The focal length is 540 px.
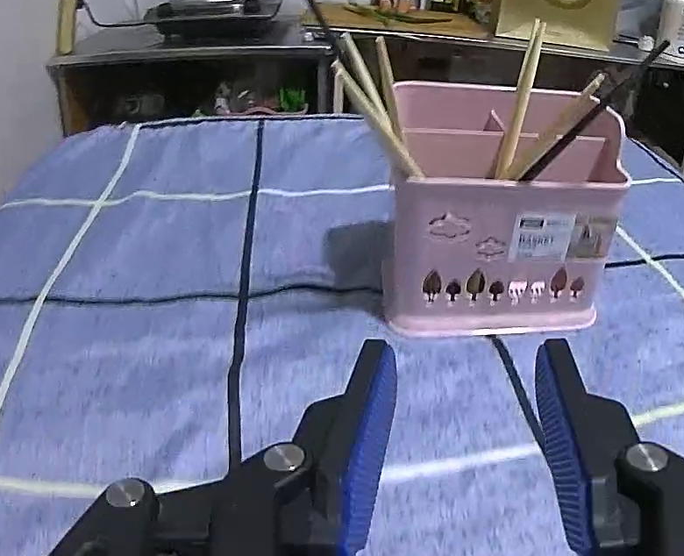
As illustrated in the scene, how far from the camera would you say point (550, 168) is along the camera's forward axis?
0.33m

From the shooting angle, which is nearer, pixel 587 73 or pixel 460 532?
pixel 460 532

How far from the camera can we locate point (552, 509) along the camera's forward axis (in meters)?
0.24

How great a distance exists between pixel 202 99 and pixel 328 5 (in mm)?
424

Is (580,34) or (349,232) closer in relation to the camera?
(349,232)

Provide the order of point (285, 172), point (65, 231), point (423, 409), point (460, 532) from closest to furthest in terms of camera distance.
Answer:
point (460, 532), point (423, 409), point (65, 231), point (285, 172)

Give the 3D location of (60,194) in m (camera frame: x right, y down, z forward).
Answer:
(-0.297, -0.075, 0.502)

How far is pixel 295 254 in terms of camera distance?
1.381ft

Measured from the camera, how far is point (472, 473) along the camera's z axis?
25.9 cm

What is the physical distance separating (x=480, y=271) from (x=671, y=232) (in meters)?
0.26

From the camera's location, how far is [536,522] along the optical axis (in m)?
0.23

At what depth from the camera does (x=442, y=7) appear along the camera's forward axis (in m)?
1.45

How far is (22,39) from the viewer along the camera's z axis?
3.276 ft

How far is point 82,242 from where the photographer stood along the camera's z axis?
432 millimetres

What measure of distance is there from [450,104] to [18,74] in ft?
3.71

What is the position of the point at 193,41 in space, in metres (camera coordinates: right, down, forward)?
(-0.380, -0.541, 1.171)

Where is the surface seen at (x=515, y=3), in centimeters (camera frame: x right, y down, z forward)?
(38.9, -65.3, 111.1)

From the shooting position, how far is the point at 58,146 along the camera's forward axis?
591mm

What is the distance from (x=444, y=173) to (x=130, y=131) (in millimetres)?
448

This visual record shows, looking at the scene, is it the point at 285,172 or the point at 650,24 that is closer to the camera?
the point at 285,172

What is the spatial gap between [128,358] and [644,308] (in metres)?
0.36

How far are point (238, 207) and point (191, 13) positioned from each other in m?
0.91

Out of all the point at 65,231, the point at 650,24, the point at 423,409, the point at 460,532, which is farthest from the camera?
the point at 650,24
